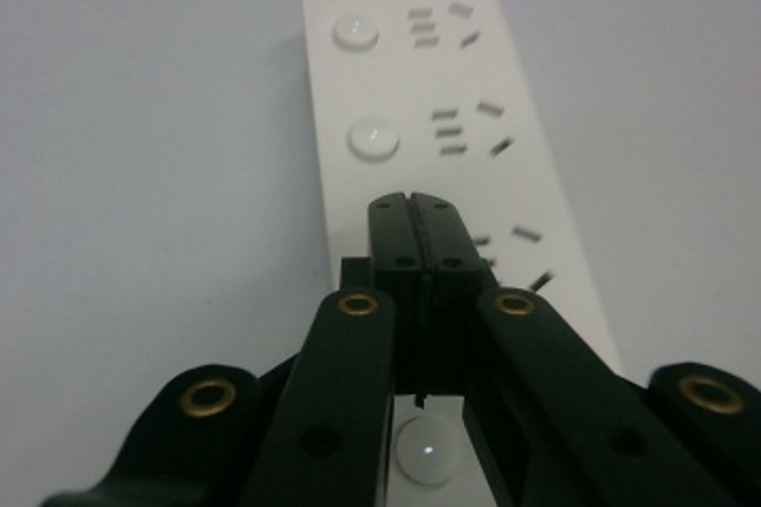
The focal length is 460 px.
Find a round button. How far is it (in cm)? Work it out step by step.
Position in the image: (374, 136)
Opposite edges: (356, 122), (389, 155)
Size in pixels = √((389 − 356)² + (155 − 122)²) = 47 px
Actual size ≈ 1.4 cm
Depth = focal length × actual size ÷ size in pixels = 460 × 1.4 ÷ 47 = 13.7 cm
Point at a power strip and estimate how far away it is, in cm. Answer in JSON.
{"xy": [429, 124], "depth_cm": 13.9}
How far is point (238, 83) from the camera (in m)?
0.182
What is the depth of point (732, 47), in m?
0.197
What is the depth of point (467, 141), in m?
0.137
